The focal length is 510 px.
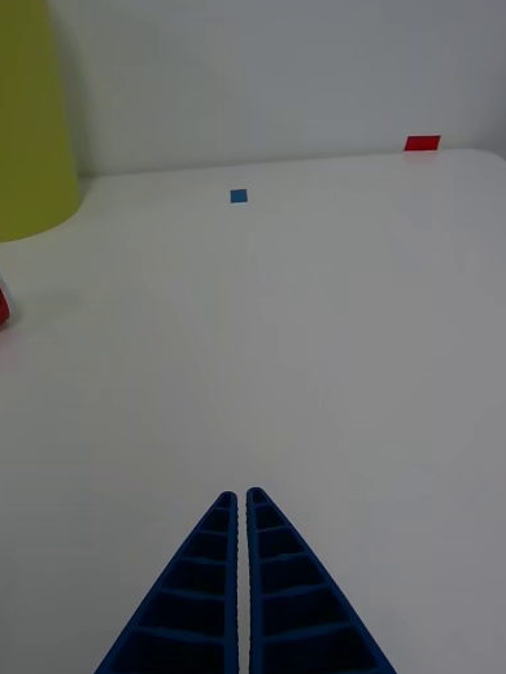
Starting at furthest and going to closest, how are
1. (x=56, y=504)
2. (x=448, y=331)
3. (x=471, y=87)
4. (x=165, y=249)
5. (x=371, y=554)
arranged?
(x=471, y=87)
(x=165, y=249)
(x=448, y=331)
(x=56, y=504)
(x=371, y=554)

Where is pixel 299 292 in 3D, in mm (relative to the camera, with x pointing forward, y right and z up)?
(413, 37, 36)

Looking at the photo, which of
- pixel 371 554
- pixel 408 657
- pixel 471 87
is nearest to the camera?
pixel 408 657

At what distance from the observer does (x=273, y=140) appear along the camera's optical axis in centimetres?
65.7

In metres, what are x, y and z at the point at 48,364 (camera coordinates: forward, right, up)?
(0.350, -0.142, -0.019)

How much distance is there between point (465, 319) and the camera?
0.38 meters

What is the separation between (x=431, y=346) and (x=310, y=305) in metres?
0.10

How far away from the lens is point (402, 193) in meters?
0.57

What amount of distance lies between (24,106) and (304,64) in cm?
32.3

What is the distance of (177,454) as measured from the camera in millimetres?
282

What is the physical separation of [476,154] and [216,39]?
13.93 inches

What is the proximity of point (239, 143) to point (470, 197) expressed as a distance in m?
0.28

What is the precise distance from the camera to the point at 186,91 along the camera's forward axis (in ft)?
2.00

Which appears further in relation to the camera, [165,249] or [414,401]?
[165,249]

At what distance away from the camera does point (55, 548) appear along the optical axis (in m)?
0.24

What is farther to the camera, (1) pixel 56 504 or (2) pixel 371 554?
(1) pixel 56 504

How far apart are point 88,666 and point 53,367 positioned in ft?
0.67

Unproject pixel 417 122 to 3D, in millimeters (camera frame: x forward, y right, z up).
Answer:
(662, 208, 273)

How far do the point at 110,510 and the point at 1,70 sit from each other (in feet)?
1.26

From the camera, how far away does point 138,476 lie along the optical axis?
0.27 metres

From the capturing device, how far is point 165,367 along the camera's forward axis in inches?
13.52

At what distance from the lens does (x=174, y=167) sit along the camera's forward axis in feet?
2.18

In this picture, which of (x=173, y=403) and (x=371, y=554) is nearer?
(x=371, y=554)
